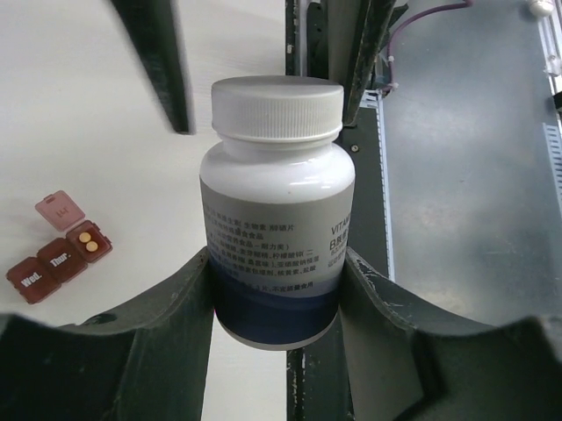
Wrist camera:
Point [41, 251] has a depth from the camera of 32.3 cm.
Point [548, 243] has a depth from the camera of 55.1 cm.
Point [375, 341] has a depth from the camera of 8.5 cm.
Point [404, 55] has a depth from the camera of 55.3 cm.
